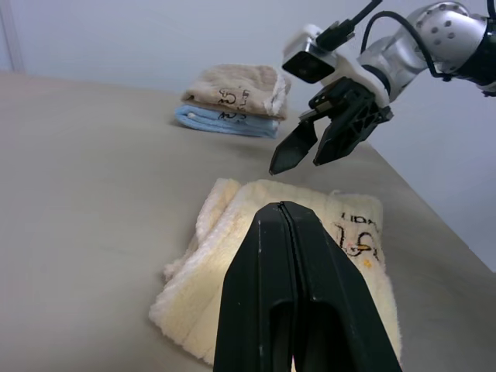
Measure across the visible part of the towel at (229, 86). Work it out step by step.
True span ≈ 13.6 cm
Edges: (194, 81), (286, 94)
Span in the image = √((286 - 194)² + (94 - 81)²) = 93 px
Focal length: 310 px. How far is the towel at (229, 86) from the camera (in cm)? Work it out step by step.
Distance = focal length · true span / span in the image = 310 · 13.6 / 93 = 45.3 cm
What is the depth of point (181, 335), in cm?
15.5
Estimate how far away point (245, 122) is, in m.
0.451
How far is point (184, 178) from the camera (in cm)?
31.2
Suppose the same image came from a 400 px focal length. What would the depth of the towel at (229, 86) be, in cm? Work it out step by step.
Distance = focal length · true span / span in the image = 400 · 13.6 / 93 = 58.5 cm
